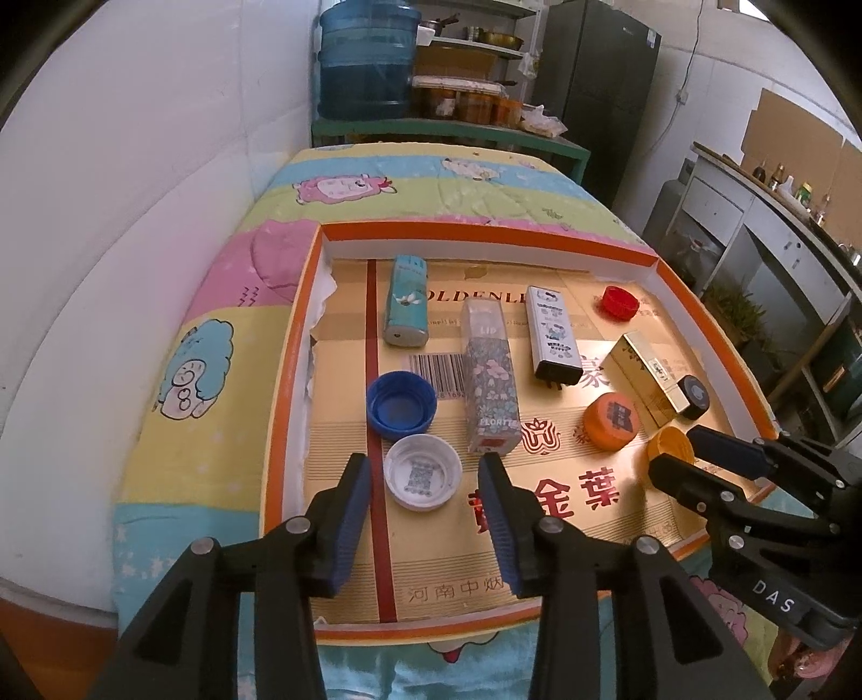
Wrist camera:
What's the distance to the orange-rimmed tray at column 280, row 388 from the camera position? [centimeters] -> about 12.0 centimeters
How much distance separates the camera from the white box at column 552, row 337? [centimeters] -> about 17.1 centimeters
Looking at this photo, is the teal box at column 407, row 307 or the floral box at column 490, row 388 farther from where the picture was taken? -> the teal box
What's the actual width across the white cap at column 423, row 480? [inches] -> about 1.2 inches
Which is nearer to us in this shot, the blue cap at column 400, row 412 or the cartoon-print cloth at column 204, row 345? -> the blue cap
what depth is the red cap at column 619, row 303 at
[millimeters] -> about 221 millimeters
